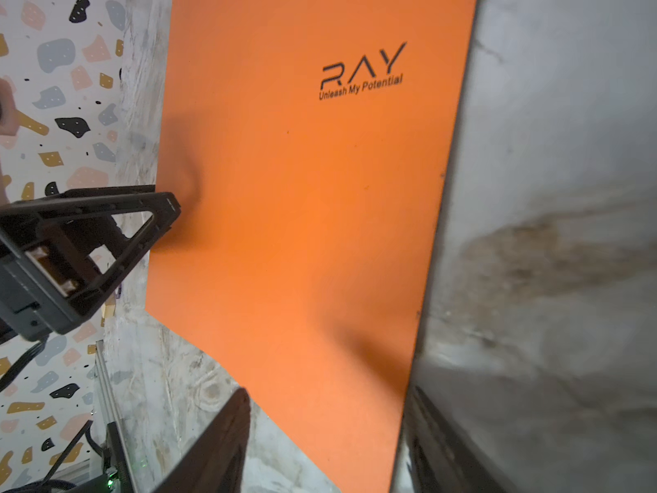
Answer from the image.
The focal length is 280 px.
From the camera's viewpoint, is the spot at pixel 511,381 closer in than the spot at pixel 193,396? (Y/N)
Answer:
Y
From where this photo was taken, how far away is the spot at pixel 235,268 in cm?
Answer:
16.9 centimeters
For this image, is the camera closer to the spot at pixel 86,182 or not, when compared with the spot at pixel 589,444? (Y/N)
Answer:
N
how far apart the spot at pixel 589,444 and the spot at pixel 511,381
Report lengths in cm.
Answer:
1.8 centimeters
the spot at pixel 648,113 vs the spot at pixel 131,159, which is further away
Answer:
the spot at pixel 131,159
In the actual world, the spot at pixel 193,396 is how far from the spot at pixel 86,182 in cm?
Answer:
49.3 centimeters
